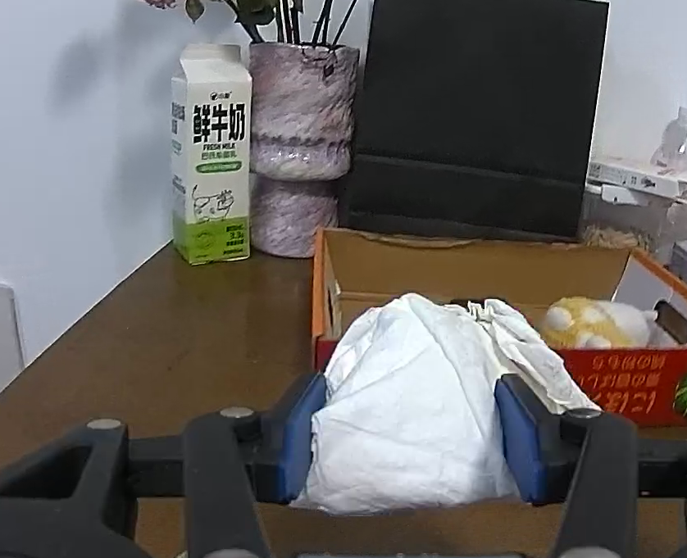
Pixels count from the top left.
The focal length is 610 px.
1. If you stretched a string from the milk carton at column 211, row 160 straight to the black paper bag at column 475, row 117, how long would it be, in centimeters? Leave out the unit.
28.3
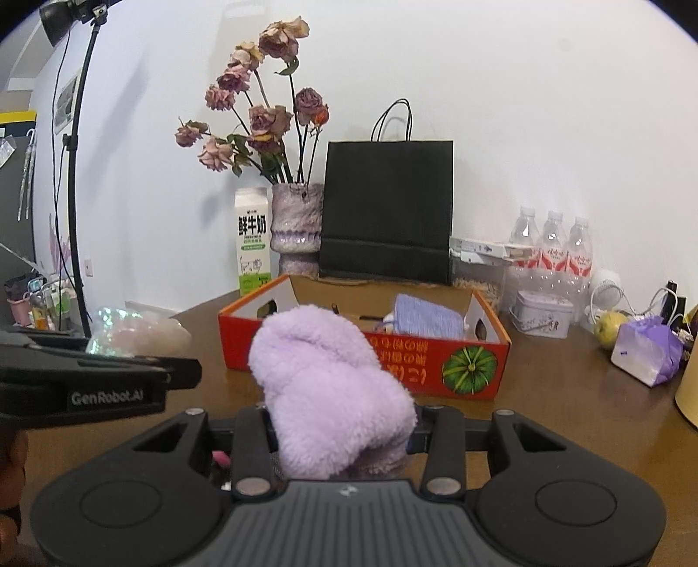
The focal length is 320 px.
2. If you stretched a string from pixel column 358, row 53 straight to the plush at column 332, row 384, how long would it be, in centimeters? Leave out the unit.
80.6
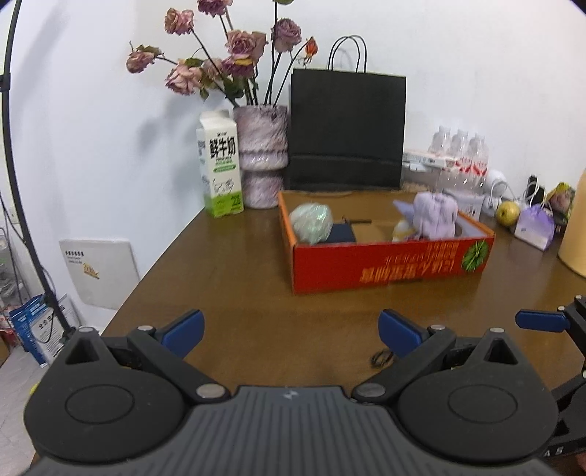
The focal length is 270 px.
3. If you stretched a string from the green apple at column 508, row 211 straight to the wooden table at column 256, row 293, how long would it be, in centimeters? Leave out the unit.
64.6
